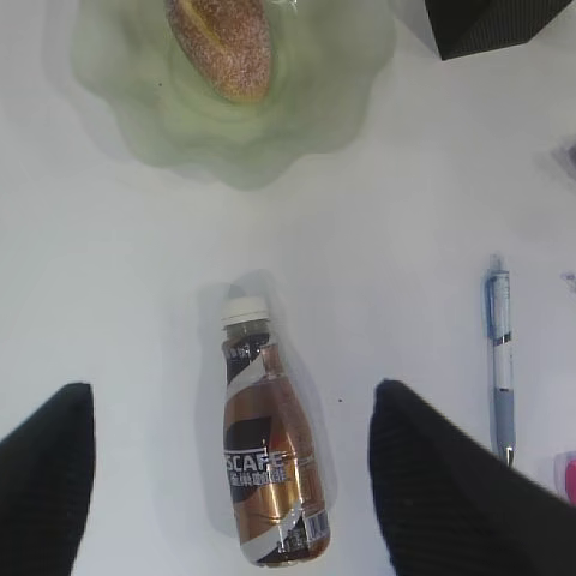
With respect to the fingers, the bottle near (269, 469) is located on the right.
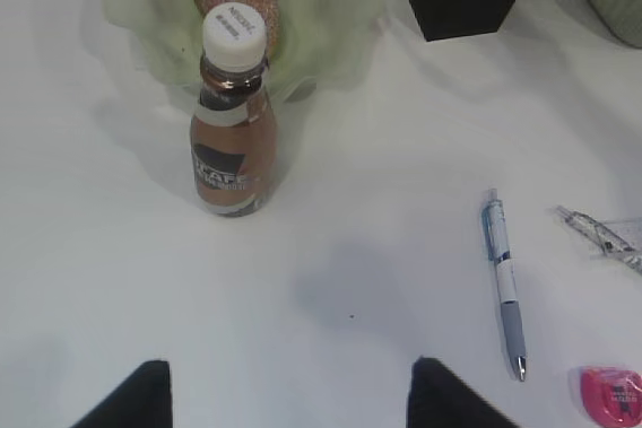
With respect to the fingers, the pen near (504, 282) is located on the right.
